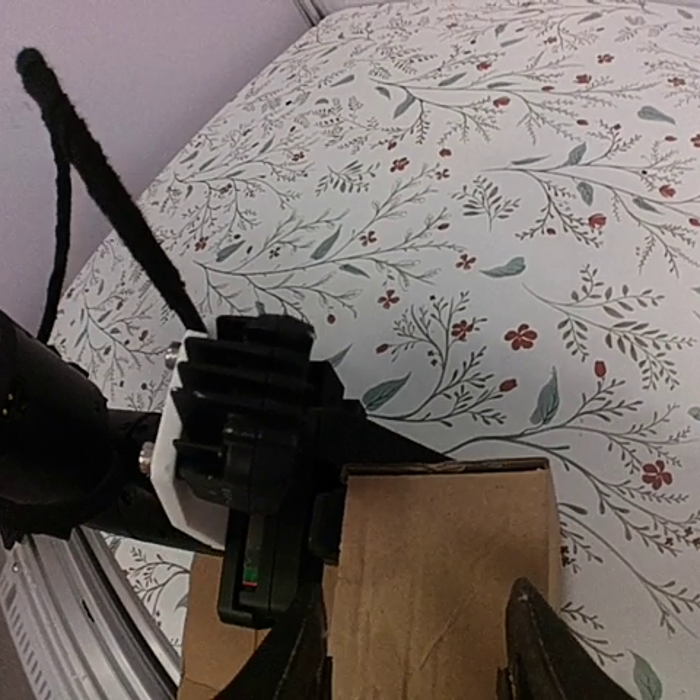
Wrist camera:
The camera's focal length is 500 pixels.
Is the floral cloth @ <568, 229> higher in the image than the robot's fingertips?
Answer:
Yes.
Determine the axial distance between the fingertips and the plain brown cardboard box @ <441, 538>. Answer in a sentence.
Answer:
Moving straight along its axis, the tool tip reaches the level of the plain brown cardboard box @ <441, 538> after 22 mm.
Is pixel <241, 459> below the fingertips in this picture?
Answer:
No.
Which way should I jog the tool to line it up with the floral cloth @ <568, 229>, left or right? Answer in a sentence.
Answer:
Compared with the jaws, the floral cloth @ <568, 229> is off to the right.
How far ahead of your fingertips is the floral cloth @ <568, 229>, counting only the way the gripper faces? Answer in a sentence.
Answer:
The gripper's remaining advance to be level with the floral cloth @ <568, 229> is 235 mm.
